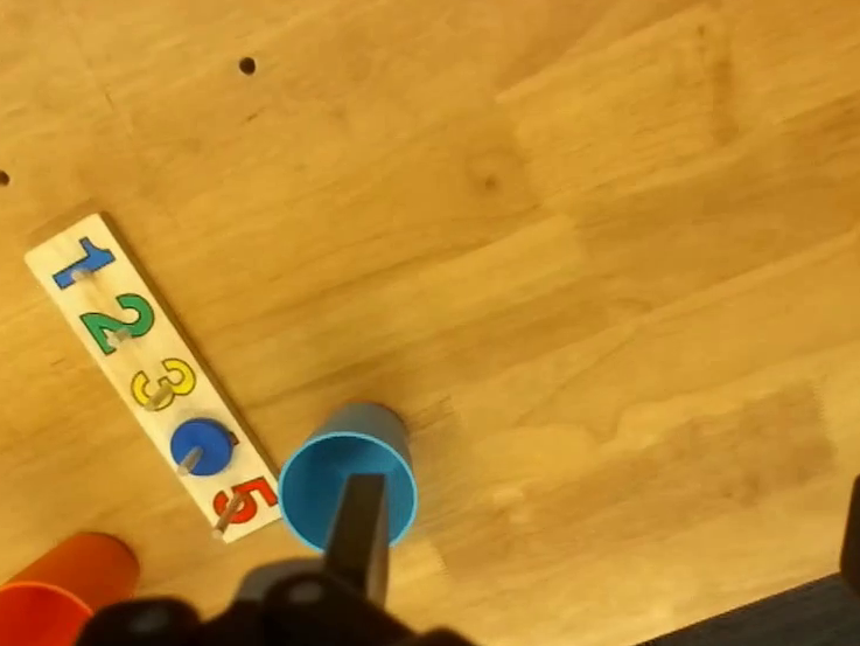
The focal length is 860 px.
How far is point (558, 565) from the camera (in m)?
0.587
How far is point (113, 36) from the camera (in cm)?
47.7
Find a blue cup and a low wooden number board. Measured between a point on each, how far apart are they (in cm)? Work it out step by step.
Blue cup: at (365, 423), depth ~ 49.9 cm
Low wooden number board: at (125, 327), depth ~ 52.1 cm
Gap across the image ~ 16.0 cm
Depth gap = 52.1 - 49.9 = 2.2 cm
Straight-line distance = sqrt(gap across the image**2 + depth gap**2) = sqrt(16.0**2 + 2.2**2) = 16.2 cm
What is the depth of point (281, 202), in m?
0.506
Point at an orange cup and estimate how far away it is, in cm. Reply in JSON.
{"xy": [86, 565], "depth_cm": 53.2}
